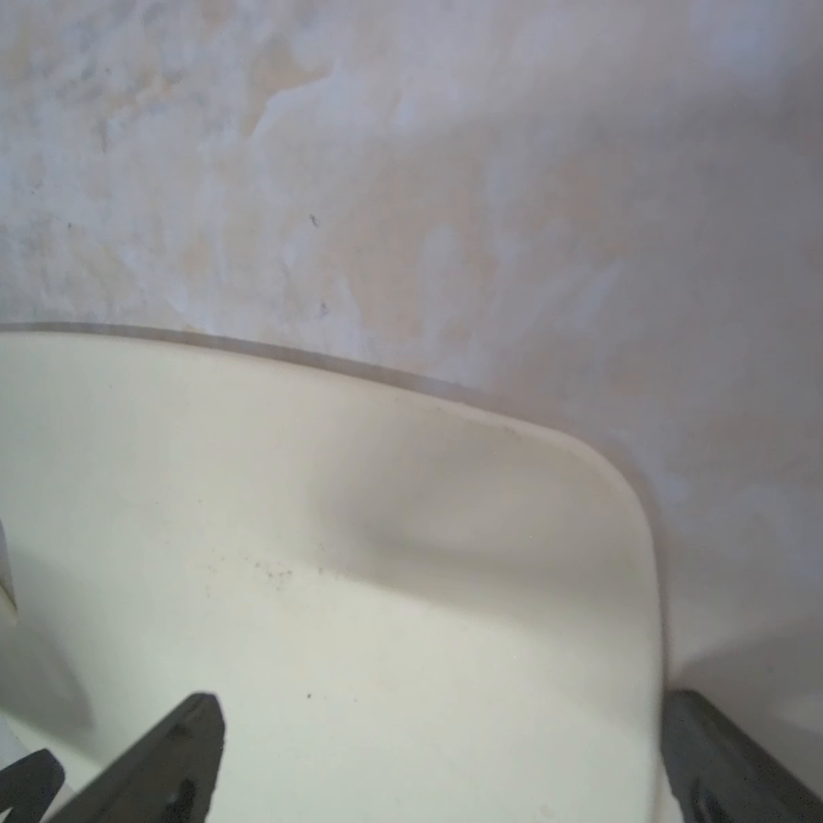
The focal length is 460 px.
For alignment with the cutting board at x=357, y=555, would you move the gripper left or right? left
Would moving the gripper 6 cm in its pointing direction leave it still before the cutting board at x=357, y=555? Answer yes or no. no
